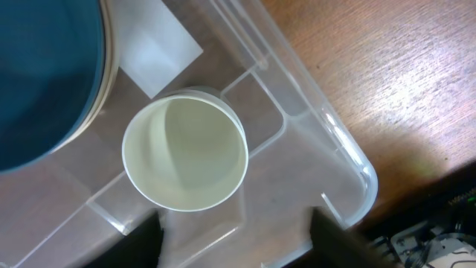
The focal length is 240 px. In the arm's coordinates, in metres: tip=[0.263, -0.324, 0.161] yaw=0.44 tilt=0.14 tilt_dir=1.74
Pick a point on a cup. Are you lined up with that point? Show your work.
Cup: at (162, 155)
Going straight down, the gripper lands at: (232, 115)
Offset right in the image ~ -0.055 m
Offset up in the image ~ -0.013 m
Image right, in the arm's axes = (cos(yaw), sin(yaw)) = (cos(0.44), sin(0.44)) = (0.905, 0.426)
Image up, in the arm's axes = (-sin(yaw), cos(yaw)) = (-0.426, 0.905)
Move = offset right * image right + offset up * image up = -0.055 * (0.905, 0.426) + (-0.013) * (-0.426, 0.905) = (-0.044, -0.035) m
Goal = tip + move = (0.263, -0.324) + (-0.044, -0.035) = (0.219, -0.359) m
Distance to move = sqrt((-0.044)**2 + (-0.035)**2) = 0.056 m
Lined up (within 0.02 m)? 0.056 >= 0.02, so no
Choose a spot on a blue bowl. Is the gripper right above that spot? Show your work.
Blue bowl: at (52, 30)
Going straight down, the gripper lands at: (232, 115)
Offset right in the image ~ -0.153 m
Offset up in the image ~ 0.081 m
Image right, in the arm's axes = (cos(yaw), sin(yaw)) = (cos(0.44), sin(0.44)) = (0.905, 0.426)
Image up, in the arm's axes = (-sin(yaw), cos(yaw)) = (-0.426, 0.905)
Move = offset right * image right + offset up * image up = -0.153 * (0.905, 0.426) + 0.081 * (-0.426, 0.905) = (-0.173, 0.008) m
Goal = tip + move = (0.263, -0.324) + (-0.173, 0.008) = (0.090, -0.316) m
Distance to move = sqrt((-0.173)**2 + 0.008**2) = 0.173 m
Lined up (within 0.02 m)? 0.173 >= 0.02, so no
